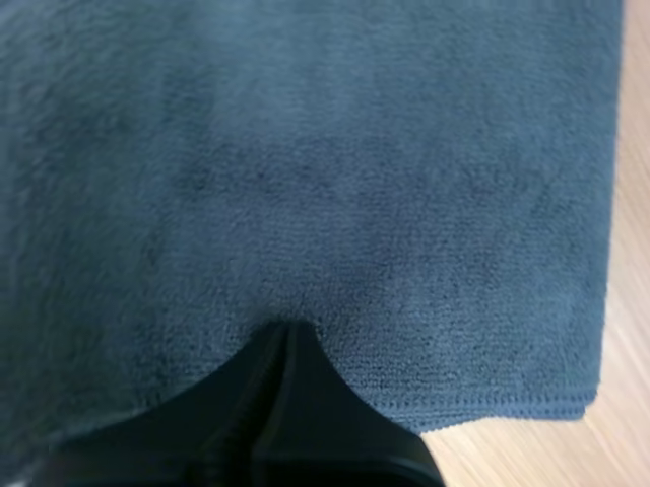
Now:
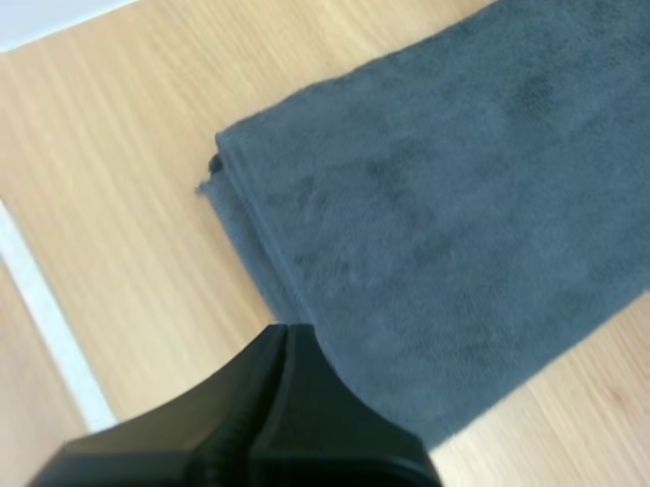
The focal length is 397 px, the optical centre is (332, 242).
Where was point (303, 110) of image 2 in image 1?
out of view
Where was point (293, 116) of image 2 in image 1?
out of view
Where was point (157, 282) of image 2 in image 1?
out of view
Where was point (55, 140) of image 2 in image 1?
out of view
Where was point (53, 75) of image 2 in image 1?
out of view
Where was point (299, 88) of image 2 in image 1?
out of view
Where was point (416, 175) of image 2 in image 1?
out of view
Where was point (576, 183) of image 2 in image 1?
out of view
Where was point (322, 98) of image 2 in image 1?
out of view
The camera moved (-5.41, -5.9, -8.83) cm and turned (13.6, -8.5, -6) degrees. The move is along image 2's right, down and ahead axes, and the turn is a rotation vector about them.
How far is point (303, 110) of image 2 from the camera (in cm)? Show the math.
Match in image 1: out of view, so can't triangulate
Depth by eye ≈ 22.0 cm
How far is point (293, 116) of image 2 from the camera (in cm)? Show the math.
Match in image 1: out of view, so can't triangulate
Depth by eye ≈ 21.9 cm
